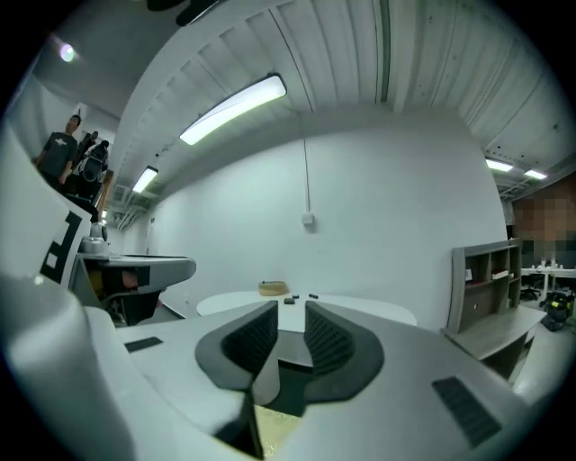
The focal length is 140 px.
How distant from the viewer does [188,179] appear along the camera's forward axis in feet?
5.788

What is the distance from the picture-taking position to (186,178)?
1.812 meters

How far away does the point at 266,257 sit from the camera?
0.878 m

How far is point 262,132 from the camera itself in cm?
120.5

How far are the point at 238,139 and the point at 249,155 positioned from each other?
0.456 meters

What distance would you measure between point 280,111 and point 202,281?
6.325ft

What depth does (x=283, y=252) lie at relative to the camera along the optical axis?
32.85 inches

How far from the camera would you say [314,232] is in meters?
0.777

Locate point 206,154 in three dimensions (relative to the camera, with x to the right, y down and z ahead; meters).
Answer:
(-1.226, -1.128, 1.677)

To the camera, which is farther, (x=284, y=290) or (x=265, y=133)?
(x=265, y=133)

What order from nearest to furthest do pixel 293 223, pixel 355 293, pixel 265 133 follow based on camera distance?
1. pixel 355 293
2. pixel 293 223
3. pixel 265 133

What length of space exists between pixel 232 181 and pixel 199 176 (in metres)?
0.838

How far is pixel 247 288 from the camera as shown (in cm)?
89.6

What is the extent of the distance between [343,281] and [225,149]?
184.9 centimetres

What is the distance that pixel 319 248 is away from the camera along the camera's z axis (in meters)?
0.748

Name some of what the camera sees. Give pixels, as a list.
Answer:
- stool [275,433]

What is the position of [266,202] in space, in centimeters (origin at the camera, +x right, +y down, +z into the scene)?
(-16.4, -20.8, 97.4)

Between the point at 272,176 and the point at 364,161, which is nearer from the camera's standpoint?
the point at 364,161
